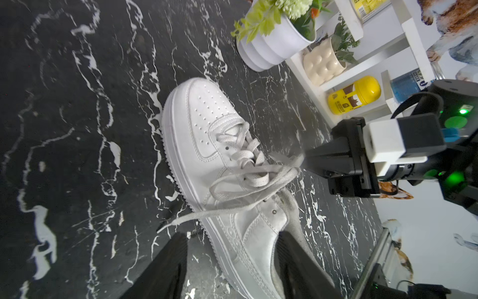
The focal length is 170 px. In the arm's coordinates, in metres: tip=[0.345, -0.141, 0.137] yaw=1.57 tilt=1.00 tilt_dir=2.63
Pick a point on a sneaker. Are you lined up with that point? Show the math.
Sneaker: pixel (238, 197)
Where the gripper would land if lowered straight down: (166, 226)
Offset right in the picture ≈ 0.044 m
Offset up in the picture ≈ 0.027 m
Picture right, in the arm's axes = (cos(yaw), sin(yaw)) = (cos(1.57), sin(1.57)) = (0.001, 1.000)
Picture up, in the arm's axes = (-sin(yaw), cos(yaw)) = (-1.000, 0.001)
Move = offset right × picture right + offset up × picture up = 0.044 × (0.001, 1.000) + 0.027 × (-1.000, 0.001) = (-0.027, 0.044) m
Goal = tip + move = (0.345, -0.141) + (-0.027, 0.044) = (0.318, -0.097) m
Distance to move = √((-0.027)² + 0.044²) = 0.052 m
Lined up (within 0.02 m)? 0.052 ≥ 0.02, so no
